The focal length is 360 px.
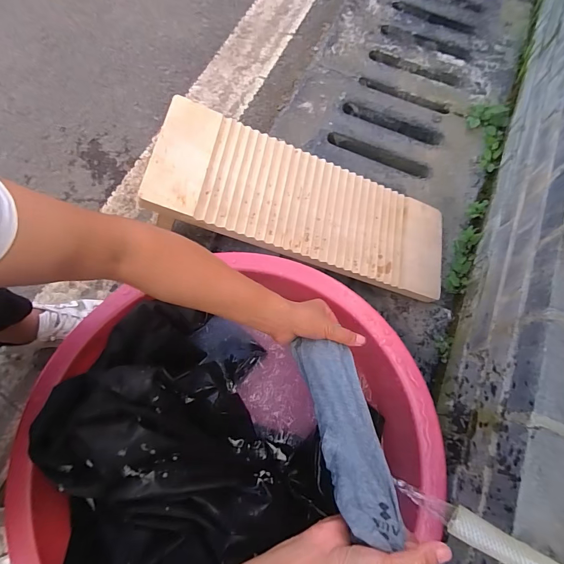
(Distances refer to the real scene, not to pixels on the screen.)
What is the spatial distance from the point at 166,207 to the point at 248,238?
0.420 ft

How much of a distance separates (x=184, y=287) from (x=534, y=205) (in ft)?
1.73

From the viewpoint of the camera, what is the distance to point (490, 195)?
0.75 m

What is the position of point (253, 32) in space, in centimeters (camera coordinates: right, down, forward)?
(-7.4, -64.7, 92.3)

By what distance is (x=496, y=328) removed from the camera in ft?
1.68

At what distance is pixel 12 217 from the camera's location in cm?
25.6

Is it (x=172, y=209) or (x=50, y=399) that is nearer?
(x=50, y=399)

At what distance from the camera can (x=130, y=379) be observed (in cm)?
44.1

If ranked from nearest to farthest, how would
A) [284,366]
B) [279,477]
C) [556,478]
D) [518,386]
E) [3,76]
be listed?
[556,478] < [518,386] < [279,477] < [284,366] < [3,76]

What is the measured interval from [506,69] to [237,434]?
3.551ft

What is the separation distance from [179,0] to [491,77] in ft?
2.76

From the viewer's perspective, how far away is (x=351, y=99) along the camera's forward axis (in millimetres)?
858

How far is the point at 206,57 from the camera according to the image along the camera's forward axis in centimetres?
88.8

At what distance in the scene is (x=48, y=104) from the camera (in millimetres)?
811

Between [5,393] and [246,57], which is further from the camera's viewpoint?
[246,57]

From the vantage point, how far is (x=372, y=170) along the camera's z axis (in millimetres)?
796

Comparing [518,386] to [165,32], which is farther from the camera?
[165,32]

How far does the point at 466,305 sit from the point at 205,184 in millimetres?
492

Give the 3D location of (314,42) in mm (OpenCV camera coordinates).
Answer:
(85, -620, 919)

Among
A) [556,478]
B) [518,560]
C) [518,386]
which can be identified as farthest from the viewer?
[518,386]

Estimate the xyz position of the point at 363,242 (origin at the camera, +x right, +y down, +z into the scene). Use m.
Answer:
(0.147, -0.071, 0.642)

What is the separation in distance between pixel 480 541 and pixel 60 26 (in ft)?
4.25

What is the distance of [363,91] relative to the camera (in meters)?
0.88
